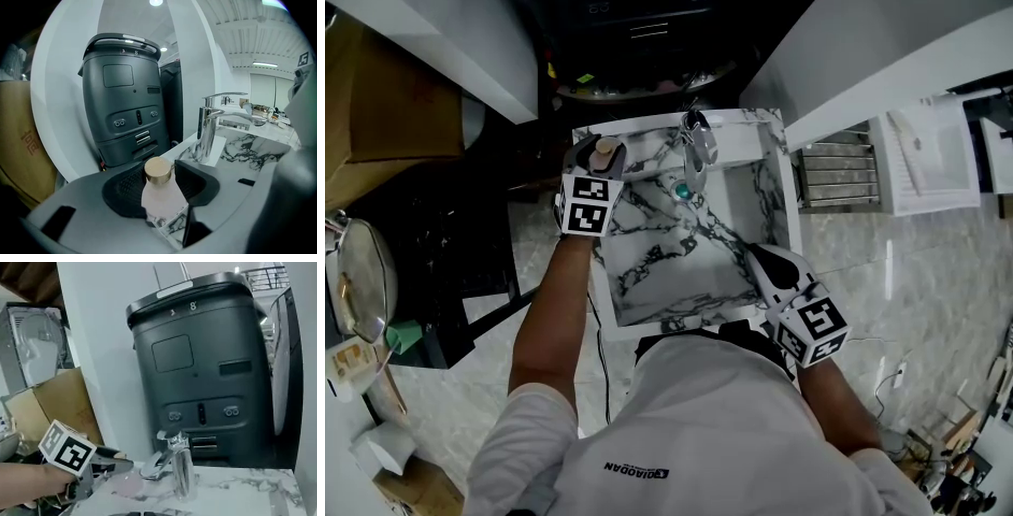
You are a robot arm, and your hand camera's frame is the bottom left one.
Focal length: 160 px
Is the faucet located at (177,458) at less than 7.5 inches from the camera?
no
Let me know the depth of the surface at (83,470). Measure in inches. Tell me briefly.
Somewhere near 10.0 inches.
So how far away from us is the surface at (144,453) in this picture? Measure in inches. Tell me briefly.
It's 38.5 inches away.
How much greater is the camera distance to the surface at (39,344) than to the surface at (124,368)? Measure in inches. Tell me briefly.
It's 15.4 inches deeper.
